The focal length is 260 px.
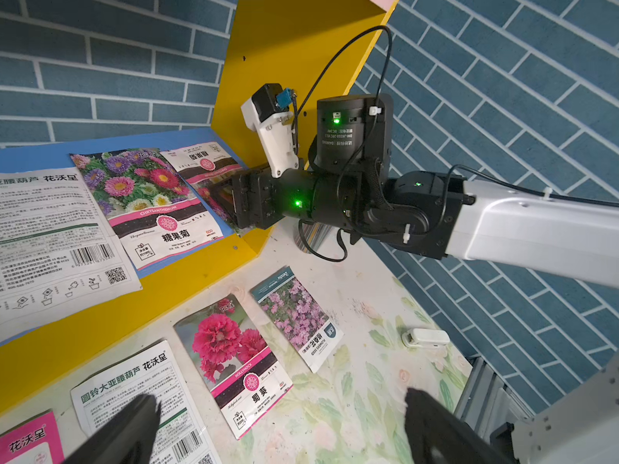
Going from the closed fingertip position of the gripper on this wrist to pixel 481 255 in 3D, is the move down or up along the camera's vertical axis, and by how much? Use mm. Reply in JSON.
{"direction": "up", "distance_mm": 37}

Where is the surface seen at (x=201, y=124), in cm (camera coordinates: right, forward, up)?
(-24.6, 57.7, 22.6)

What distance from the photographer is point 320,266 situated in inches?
23.62

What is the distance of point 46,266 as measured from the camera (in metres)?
0.202

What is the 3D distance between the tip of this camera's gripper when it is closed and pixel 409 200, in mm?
196

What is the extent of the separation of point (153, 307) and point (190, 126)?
15.11 inches

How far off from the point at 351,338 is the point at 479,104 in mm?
513

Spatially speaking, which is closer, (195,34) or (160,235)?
(160,235)

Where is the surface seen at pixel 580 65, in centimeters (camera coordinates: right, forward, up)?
(43.8, 50.1, 25.4)

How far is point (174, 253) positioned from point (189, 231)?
0.129 ft

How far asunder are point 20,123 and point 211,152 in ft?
0.886

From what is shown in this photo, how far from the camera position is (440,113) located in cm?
63.4

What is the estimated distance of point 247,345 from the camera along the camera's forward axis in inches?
15.74

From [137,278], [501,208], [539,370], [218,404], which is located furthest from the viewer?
[539,370]

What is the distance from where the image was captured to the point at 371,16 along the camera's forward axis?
29.4 centimetres

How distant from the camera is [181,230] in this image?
298mm

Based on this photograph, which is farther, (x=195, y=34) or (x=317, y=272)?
(x=317, y=272)

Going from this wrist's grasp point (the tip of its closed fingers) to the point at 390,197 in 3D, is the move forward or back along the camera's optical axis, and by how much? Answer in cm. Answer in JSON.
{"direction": "forward", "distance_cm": 16.0}

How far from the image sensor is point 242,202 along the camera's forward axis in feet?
0.981

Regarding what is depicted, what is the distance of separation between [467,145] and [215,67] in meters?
0.546

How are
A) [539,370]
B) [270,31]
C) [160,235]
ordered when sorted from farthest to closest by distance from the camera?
[539,370], [270,31], [160,235]

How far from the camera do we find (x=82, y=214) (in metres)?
0.247

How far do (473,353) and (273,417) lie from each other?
58.2 cm

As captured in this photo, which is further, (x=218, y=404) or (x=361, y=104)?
(x=218, y=404)

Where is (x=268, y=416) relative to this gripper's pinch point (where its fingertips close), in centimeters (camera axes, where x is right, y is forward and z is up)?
(-4.8, 26.3, -19.1)

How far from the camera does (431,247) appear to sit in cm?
24.1

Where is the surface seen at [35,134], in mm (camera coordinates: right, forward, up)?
(-423, 363, 141)
